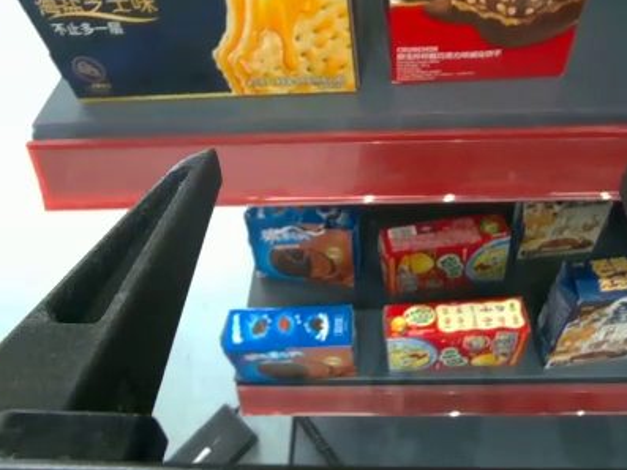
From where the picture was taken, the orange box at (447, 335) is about 53.1cm away.
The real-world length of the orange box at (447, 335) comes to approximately 14.3cm.
